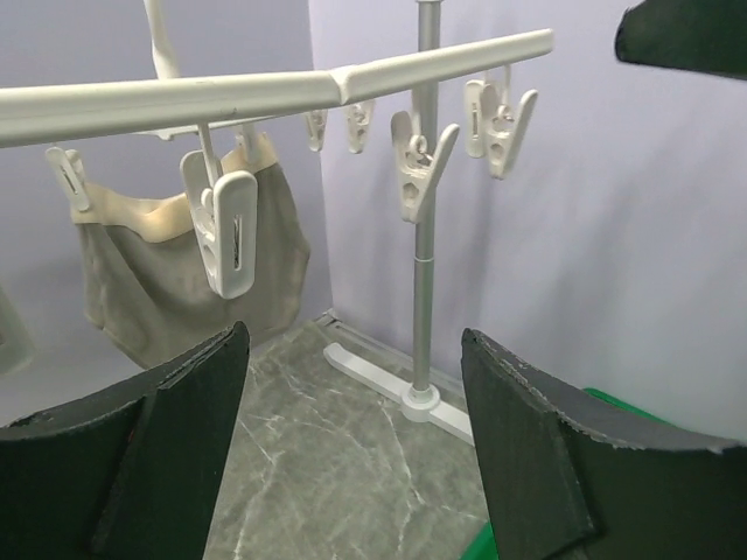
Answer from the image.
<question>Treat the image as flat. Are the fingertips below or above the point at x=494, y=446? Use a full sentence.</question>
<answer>In the image, the fingertips are above the point at x=494, y=446.</answer>
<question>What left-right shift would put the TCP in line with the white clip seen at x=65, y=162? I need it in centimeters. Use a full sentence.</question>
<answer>The side-to-side move that centers the gripper on the white clip seen at x=65, y=162 is 24.7 cm left.</answer>
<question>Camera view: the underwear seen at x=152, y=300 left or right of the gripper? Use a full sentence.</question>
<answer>In this image, the underwear seen at x=152, y=300 sits on the gripper's left.</answer>
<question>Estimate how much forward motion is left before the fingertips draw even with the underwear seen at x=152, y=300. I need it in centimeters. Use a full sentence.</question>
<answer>The along-axis distance from the fingertips to the underwear seen at x=152, y=300 works out to 19.8 cm.</answer>
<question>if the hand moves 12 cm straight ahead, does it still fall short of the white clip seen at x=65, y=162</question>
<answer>yes</answer>
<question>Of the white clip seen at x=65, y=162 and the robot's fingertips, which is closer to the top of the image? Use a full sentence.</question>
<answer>The white clip seen at x=65, y=162 is nearer the top of the image than the robot's fingertips.</answer>
